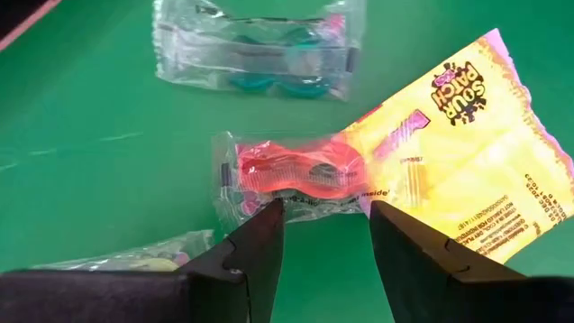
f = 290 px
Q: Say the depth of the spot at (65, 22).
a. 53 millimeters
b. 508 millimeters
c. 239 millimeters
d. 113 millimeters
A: d. 113 millimeters
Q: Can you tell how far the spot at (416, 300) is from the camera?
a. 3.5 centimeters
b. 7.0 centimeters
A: b. 7.0 centimeters
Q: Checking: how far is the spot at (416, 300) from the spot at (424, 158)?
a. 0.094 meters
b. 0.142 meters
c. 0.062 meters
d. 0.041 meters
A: c. 0.062 meters
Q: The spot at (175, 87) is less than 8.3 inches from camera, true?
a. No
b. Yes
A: b. Yes
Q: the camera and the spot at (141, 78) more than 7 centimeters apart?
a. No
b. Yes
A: b. Yes
